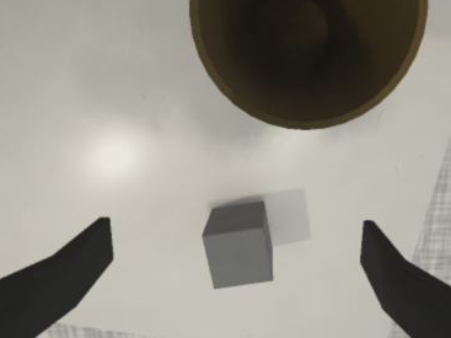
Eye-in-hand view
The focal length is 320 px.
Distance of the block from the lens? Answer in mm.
201 millimeters from the camera.
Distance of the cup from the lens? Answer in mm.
202 millimeters from the camera.
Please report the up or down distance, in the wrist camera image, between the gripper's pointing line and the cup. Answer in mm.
Approximately 103 millimeters up.
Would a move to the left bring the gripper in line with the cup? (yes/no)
No
